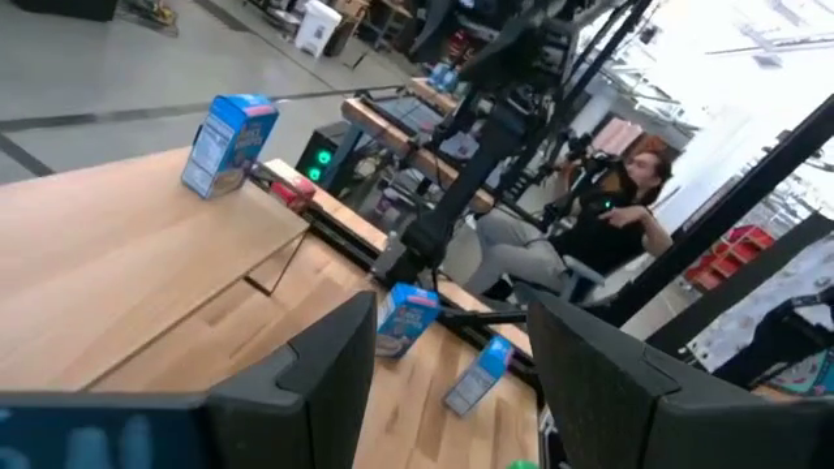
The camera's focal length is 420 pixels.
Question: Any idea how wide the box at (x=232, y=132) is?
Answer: 7.8 centimeters

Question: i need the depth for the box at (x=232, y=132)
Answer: 46.5 centimeters

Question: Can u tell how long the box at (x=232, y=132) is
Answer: 13.2 centimeters

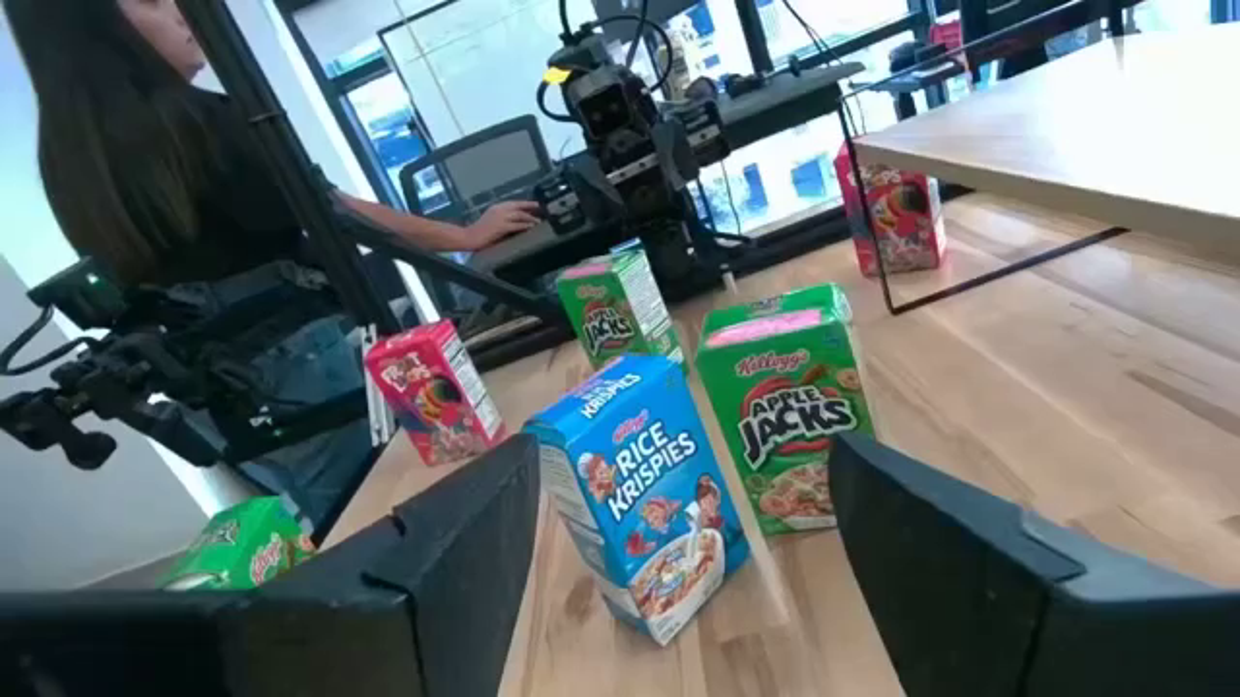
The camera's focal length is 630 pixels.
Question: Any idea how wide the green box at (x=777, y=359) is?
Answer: 7.0 centimeters

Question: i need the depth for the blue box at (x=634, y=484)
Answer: 28.7 centimeters

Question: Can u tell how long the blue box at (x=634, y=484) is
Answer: 13.3 centimeters

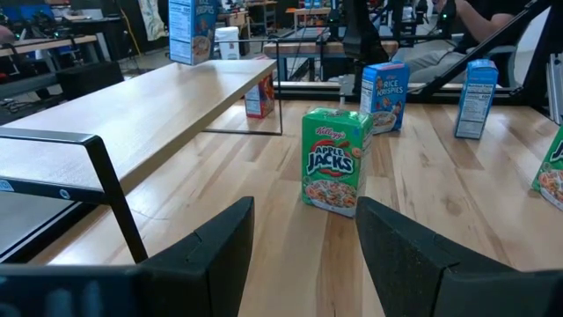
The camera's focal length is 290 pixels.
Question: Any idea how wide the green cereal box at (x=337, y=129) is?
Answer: 7.4 centimeters

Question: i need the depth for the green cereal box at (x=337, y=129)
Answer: 30.6 centimeters

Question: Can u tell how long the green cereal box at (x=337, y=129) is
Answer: 12.3 centimeters

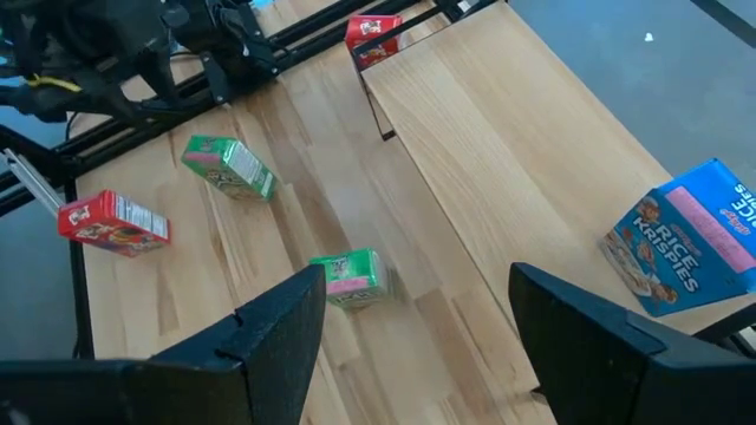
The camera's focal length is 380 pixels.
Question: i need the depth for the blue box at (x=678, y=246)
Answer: 23.1 centimeters

